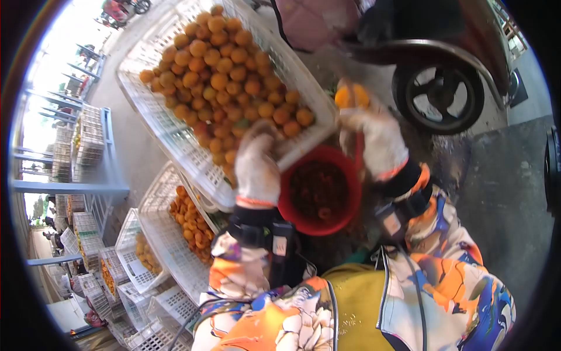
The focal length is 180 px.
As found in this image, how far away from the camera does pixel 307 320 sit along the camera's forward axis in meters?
0.181

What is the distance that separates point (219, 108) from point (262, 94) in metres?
0.156

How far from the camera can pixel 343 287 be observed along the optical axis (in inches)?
8.99

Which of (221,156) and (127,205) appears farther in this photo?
(127,205)

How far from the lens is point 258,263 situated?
10.27 inches

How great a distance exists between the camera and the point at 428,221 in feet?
0.657

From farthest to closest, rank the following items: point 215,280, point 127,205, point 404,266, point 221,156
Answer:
point 127,205 → point 221,156 → point 215,280 → point 404,266

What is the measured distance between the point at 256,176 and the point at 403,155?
0.212 m

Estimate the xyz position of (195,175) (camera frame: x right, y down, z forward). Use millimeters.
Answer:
(-218, 6, 390)

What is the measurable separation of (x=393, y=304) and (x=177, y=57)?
681 millimetres

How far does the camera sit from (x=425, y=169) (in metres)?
0.204

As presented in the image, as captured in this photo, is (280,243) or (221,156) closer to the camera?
(280,243)

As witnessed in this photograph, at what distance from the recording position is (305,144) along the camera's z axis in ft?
1.292

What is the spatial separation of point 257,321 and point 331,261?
0.629 meters

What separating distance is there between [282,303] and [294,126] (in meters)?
0.425

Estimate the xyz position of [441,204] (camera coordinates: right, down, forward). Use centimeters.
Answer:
(23.4, 4.7, 19.1)

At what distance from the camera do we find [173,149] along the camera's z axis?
36.6 centimetres

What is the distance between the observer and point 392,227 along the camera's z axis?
0.220 metres

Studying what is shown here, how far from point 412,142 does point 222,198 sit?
83.0 cm

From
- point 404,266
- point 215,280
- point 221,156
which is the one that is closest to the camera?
point 404,266

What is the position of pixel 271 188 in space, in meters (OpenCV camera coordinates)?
(-0.024, 0.025, 0.281)

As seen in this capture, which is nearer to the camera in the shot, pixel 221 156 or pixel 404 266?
pixel 404 266

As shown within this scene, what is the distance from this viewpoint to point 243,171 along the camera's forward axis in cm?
26.9
